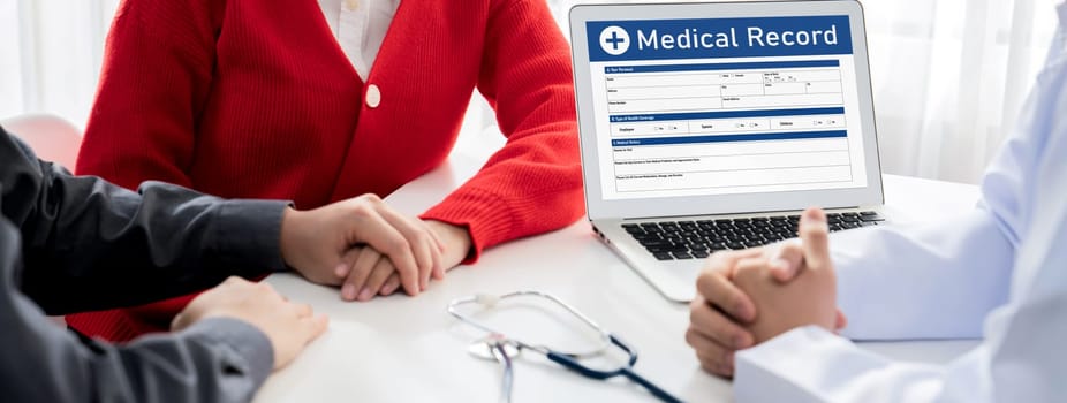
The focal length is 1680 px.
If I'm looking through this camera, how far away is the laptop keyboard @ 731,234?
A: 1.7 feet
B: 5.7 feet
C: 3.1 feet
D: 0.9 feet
B
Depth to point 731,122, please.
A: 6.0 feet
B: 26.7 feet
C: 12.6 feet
A
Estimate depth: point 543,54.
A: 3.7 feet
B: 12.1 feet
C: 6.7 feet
C
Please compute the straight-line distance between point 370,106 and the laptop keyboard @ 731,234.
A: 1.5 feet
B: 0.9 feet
A
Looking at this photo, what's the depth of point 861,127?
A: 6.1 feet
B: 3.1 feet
A
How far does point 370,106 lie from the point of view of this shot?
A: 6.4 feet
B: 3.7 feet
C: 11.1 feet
A
